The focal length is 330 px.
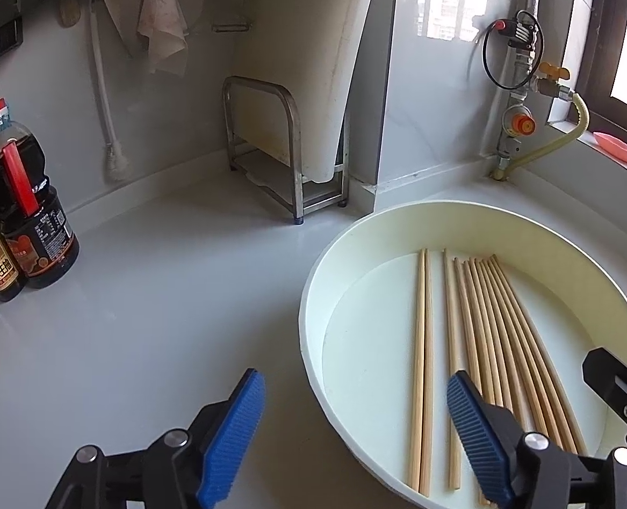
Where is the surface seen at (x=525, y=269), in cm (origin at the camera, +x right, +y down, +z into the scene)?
(22.6, 1.1, 30.1)

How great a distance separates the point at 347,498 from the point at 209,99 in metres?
0.538

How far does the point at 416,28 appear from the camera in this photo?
29.6 centimetres

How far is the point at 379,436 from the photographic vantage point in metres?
0.189

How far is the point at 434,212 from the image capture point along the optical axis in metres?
0.305

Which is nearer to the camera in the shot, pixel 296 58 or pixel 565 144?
pixel 296 58

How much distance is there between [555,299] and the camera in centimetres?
27.1

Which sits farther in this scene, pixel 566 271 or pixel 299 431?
pixel 566 271

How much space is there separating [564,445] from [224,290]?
0.340 metres

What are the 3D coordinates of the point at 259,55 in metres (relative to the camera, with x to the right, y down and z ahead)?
(-0.080, -0.267, 0.380)

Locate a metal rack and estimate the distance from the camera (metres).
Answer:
(295,145), 0.345 metres

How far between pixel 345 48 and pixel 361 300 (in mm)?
240

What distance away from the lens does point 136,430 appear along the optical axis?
0.214 m

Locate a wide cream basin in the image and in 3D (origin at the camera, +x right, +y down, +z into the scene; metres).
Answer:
[314,274], at (0.000, 0.014, 0.224)

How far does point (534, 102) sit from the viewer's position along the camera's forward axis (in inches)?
16.86

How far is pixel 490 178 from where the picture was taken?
0.532 metres

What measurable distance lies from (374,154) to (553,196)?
349 millimetres

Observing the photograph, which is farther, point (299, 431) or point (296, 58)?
point (296, 58)

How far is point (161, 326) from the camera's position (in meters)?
0.297
